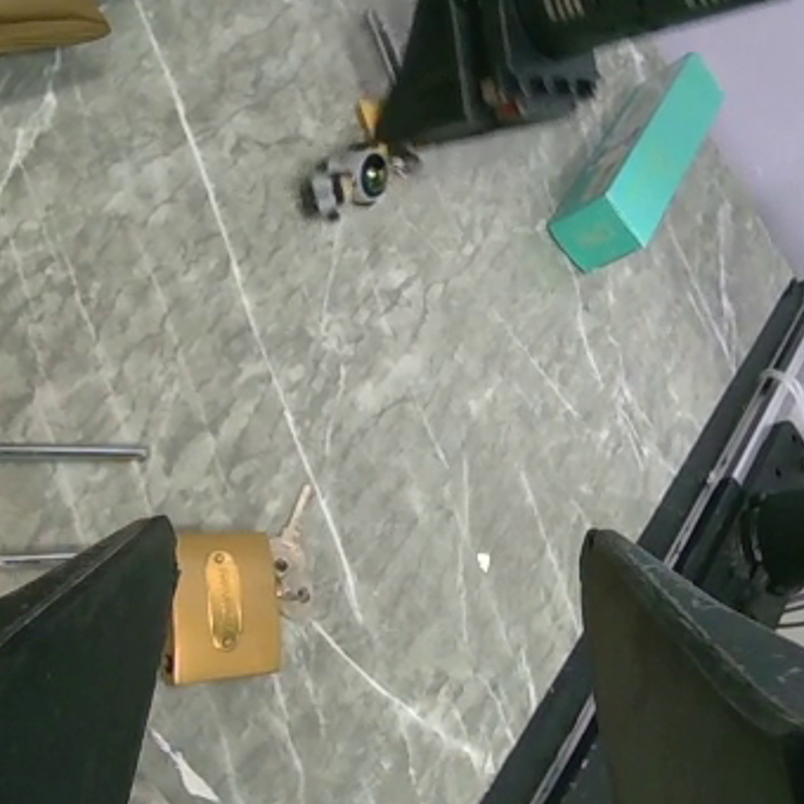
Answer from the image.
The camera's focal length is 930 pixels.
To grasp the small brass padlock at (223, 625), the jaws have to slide left.
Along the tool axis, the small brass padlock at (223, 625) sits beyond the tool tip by 87 millimetres.
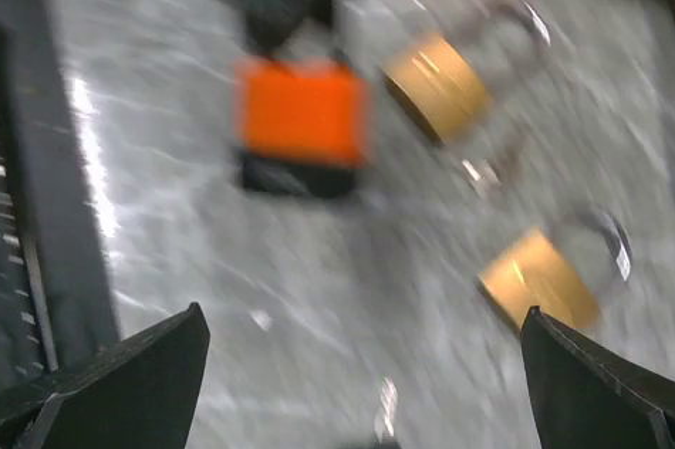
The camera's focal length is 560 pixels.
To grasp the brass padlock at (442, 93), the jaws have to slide right.
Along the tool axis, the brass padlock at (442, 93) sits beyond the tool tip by 204 millimetres.
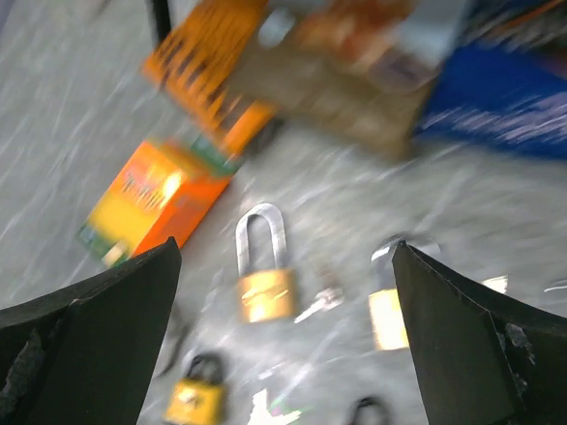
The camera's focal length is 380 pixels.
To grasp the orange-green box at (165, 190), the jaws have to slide left.
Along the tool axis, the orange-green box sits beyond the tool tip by 164 millimetres.
